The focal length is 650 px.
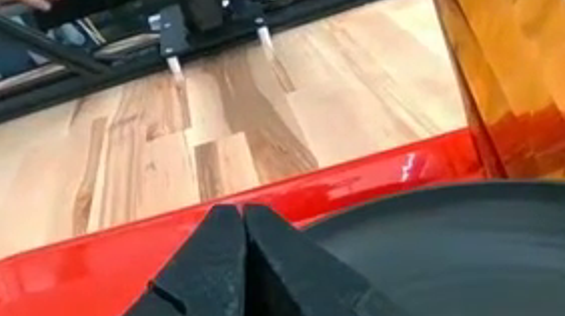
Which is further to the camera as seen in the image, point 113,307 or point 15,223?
point 15,223

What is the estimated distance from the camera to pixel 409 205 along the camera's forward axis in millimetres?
348

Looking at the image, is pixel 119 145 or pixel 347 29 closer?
pixel 119 145

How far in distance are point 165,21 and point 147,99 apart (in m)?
0.189

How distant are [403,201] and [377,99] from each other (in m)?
0.207

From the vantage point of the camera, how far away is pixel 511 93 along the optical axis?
32.2 cm

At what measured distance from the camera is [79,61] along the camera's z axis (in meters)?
0.734

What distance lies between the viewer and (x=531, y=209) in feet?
1.092

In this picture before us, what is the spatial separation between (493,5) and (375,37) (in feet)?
1.218

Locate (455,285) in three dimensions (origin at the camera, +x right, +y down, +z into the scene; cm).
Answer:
(7.9, 5.9, 32.6)

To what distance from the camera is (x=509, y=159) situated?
34.8 cm

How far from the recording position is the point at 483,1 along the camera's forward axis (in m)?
0.298

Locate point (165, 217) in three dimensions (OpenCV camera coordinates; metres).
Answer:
(-0.076, 0.038, 0.416)

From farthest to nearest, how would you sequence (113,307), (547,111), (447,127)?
(447,127)
(113,307)
(547,111)

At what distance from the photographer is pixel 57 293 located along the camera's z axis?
0.409 m

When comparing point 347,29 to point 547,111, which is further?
point 347,29

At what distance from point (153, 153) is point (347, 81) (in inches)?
7.19

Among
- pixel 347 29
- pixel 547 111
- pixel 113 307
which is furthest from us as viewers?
pixel 347 29

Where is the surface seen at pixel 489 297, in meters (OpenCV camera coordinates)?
(0.092, 0.063, 0.318)

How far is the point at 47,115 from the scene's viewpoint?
2.357ft

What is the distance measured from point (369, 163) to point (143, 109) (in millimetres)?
309

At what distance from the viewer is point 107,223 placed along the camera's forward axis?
475 millimetres

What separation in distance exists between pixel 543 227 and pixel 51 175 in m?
0.412
